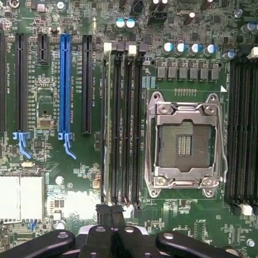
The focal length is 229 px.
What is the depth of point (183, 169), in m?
0.222
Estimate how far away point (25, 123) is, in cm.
21.4
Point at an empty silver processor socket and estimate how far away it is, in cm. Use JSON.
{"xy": [185, 144], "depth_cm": 22.2}
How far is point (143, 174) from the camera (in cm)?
22.3
